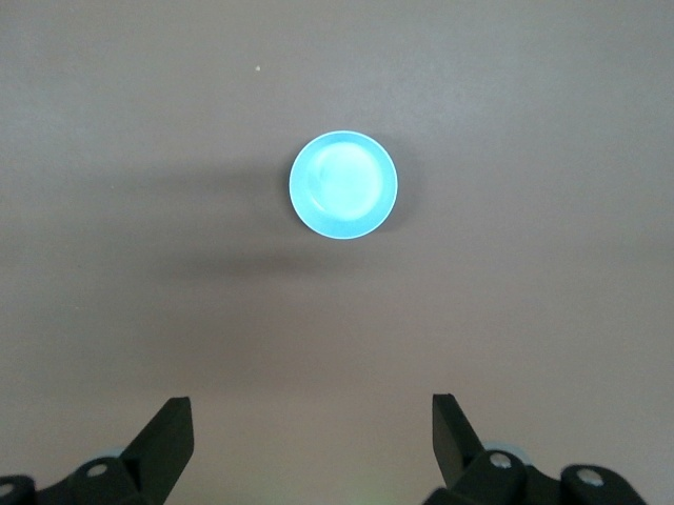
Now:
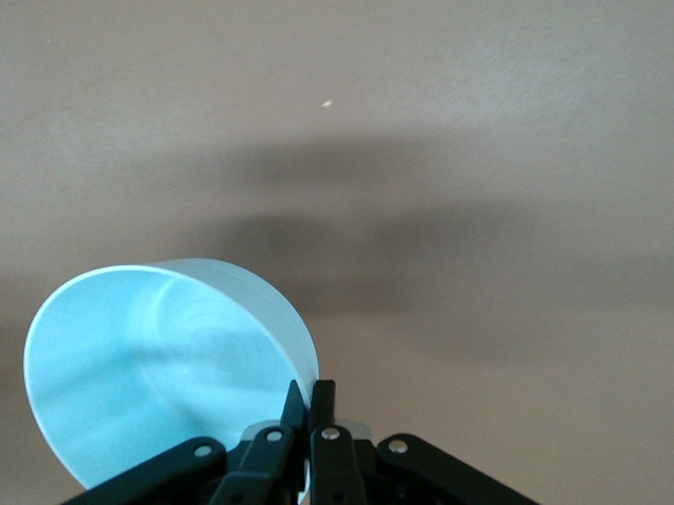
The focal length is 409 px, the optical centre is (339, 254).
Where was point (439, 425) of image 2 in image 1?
[329, 269]
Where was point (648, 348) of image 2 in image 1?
[439, 214]
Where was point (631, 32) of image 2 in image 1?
[421, 40]
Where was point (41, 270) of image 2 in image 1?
[52, 169]
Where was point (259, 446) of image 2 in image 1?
on the gripper
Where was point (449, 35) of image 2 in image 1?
[332, 31]
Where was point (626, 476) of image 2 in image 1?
[432, 292]
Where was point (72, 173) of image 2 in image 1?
[85, 98]
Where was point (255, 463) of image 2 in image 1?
on the gripper
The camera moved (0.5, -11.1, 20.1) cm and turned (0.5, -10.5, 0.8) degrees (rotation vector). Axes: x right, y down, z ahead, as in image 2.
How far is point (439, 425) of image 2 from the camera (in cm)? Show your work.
In image 1: (329, 269)
Lens distortion: small
Corrected for the turn = (329, 269) rotated by (-0.5, 10.5, -0.8) degrees = (405, 272)
Disparity in y = 272 - 425 = -153 px
Pixels from centre = 272 - 254 = 18 px
Depth = (focal length · move down - pixels from centre · move ahead) / disparity = (409 · (-11.1) - 18 · 20.1) / (-153) = (-4539.9 - 361.8) / (-153) = -4901.7 / (-153) = 32.0 cm
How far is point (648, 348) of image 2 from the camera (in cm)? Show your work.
In image 1: (439, 214)
Lens distortion: small
Corrected for the turn = (439, 214) rotated by (-0.5, 10.5, -0.8) degrees = (522, 213)
Disparity in y = 213 - 348 = -135 px
Pixels from centre = 213 - 254 = -41 px
Depth = (focal length · move down - pixels from centre · move ahead) / disparity = (409 · (-11.1) - (-41) · 20.1) / (-135) = (-4539.9 - (-824.1)) / (-135) = -3715.8 / (-135) = 27.5 cm
